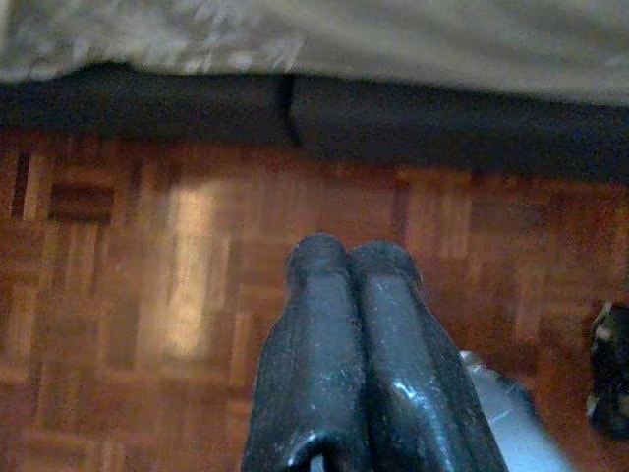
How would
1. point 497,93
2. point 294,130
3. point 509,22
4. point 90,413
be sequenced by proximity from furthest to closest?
point 90,413 → point 294,130 → point 497,93 → point 509,22

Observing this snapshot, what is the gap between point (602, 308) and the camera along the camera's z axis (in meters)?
0.650

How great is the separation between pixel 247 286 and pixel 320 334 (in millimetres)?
668

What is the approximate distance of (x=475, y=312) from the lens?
2.222ft

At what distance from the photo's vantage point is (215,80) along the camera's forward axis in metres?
0.457

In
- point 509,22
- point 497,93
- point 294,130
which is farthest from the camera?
point 294,130

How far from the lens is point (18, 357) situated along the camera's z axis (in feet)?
2.537

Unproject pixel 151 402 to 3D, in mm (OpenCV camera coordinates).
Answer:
(-306, 311, 734)

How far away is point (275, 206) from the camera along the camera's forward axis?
0.713 meters

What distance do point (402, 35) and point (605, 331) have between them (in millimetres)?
596

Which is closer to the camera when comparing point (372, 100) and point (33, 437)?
point (372, 100)

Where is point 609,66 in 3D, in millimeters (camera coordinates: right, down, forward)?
(269, -155, 360)

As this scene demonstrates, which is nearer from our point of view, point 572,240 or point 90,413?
point 572,240

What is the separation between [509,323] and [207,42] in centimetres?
62.0

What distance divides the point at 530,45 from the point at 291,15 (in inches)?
8.16

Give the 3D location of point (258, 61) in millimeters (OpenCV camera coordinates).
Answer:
(-60, -182, 413)

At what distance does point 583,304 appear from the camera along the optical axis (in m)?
0.658

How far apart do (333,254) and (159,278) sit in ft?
2.343

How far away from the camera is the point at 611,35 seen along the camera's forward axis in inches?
12.71

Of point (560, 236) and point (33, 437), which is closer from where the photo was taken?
point (560, 236)

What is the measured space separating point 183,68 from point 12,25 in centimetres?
15.5

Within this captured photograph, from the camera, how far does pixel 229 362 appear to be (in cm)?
71.2

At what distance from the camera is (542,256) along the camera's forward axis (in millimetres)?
670
